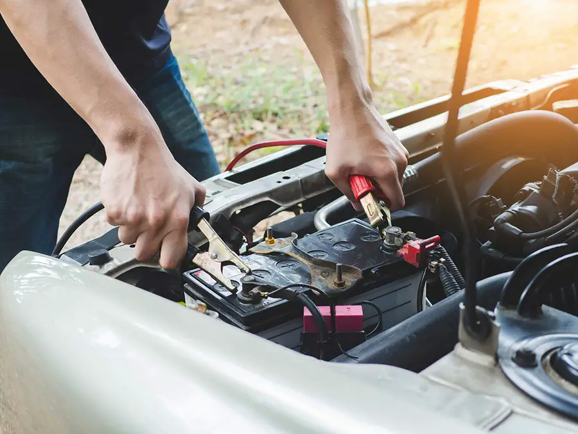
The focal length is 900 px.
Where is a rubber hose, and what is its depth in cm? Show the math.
Location: (452, 267)
Edges: (439, 245), (464, 288)
Apparent size = sqrt((464 - 439)^2 + (288 - 245)^2) = 50 px
Real size: about 5.4 cm
Distance = focal length * real size / apparent size = 900 * 5.4 / 50 = 97.2 cm
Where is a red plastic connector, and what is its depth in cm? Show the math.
Location: (341, 319)
Edges: (303, 321), (363, 317)
Apparent size = sqrt((363 - 303)^2 + (321 - 317)^2) = 60 px
Real size: about 6.0 cm
Distance = focal length * real size / apparent size = 900 * 6.0 / 60 = 90.0 cm
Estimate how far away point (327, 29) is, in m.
1.135
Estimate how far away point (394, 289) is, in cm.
97.6
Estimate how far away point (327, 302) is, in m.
0.927
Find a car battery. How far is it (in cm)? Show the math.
Location: (288, 269)
Edges: (187, 292), (419, 271)
Apparent size = sqrt((419 - 187)^2 + (292 - 271)^2) = 233 px
Real size: about 25.1 cm
Distance = focal length * real size / apparent size = 900 * 25.1 / 233 = 97.0 cm
